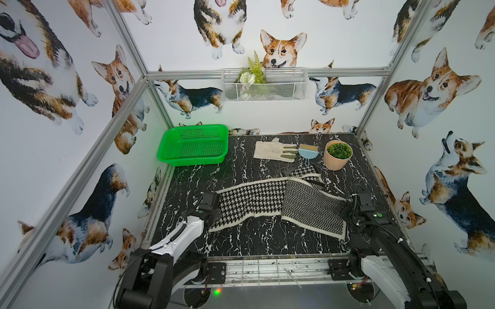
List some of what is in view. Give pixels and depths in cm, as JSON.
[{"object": "artificial fern and white flowers", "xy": [253, 75], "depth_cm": 83.3}, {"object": "green plastic basket", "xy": [179, 145], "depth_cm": 118.5}]
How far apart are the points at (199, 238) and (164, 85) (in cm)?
79.6
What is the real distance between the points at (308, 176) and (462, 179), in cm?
55.4
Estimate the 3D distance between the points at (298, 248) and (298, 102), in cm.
66.6
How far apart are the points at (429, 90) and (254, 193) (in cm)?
86.5
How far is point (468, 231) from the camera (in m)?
0.63
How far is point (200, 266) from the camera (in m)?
0.65
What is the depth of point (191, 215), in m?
0.62
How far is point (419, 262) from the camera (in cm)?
46.8
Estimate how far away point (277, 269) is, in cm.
76.6
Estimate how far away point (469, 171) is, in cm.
62.9
